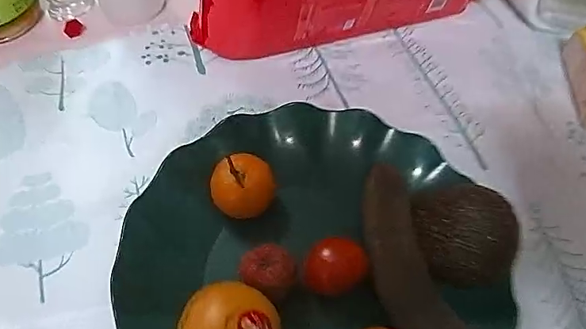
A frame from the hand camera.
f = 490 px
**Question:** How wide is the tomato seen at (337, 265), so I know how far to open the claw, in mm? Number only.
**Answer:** 37

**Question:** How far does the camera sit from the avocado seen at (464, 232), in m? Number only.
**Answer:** 0.246

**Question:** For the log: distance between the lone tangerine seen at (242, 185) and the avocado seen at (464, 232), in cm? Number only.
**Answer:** 13.0

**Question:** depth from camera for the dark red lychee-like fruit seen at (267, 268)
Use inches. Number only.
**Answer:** 10.3

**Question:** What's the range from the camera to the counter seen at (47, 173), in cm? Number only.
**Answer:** 33.2

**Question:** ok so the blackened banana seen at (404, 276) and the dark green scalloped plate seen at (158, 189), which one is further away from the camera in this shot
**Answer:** dark green scalloped plate

